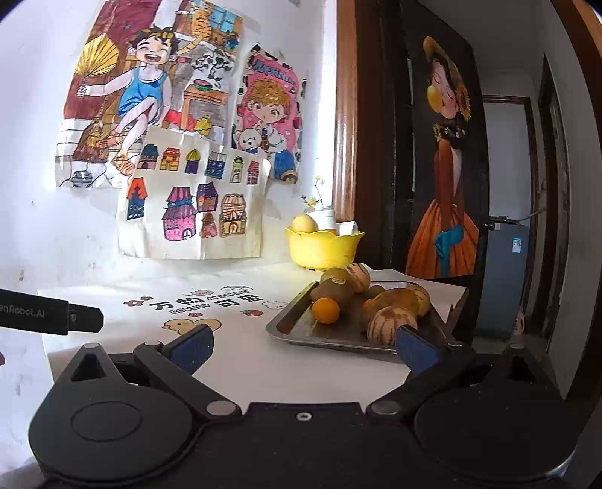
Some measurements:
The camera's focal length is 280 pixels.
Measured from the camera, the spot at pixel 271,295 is forty-nine centimetres away.
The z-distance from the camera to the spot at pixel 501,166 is one hundred ninety-two centimetres.
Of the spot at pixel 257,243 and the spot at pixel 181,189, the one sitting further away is the spot at pixel 257,243.
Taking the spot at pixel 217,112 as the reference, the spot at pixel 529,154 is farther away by one hundred seventeen centimetres.
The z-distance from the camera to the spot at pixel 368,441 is five centimetres.
